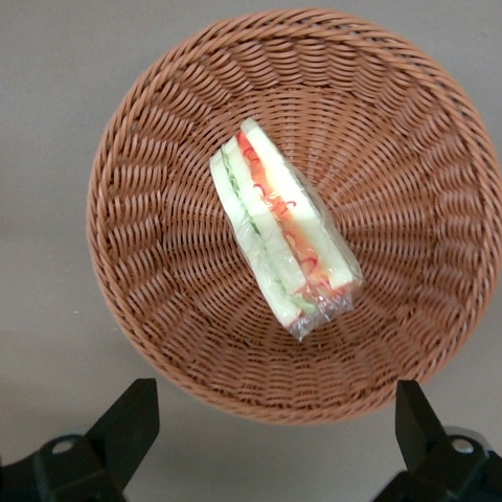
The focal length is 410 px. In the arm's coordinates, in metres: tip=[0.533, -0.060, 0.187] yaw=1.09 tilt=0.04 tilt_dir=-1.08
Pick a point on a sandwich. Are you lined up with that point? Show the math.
Sandwich: pixel (282, 231)
Spot straight below the gripper: (289, 335)
Gap right in the image ≈ -0.004 m
Gap up in the image ≈ 0.051 m
Image right, in the arm's axes = (cos(yaw), sin(yaw)) = (cos(1.09), sin(1.09)) = (0.462, 0.887)
Image up, in the arm's axes = (-sin(yaw), cos(yaw)) = (-0.887, 0.462)
Move = gap right · image right + gap up · image up = -0.004 · (0.462, 0.887) + 0.051 · (-0.887, 0.462) = (-0.047, 0.020) m
New position = tip + move = (0.533, -0.060) + (-0.047, 0.020) = (0.486, -0.040) m
Length of the move = √((-0.047)² + 0.020²) = 0.051 m
Lined up (within 0.02 m)? 0.051 ≥ 0.02, so no
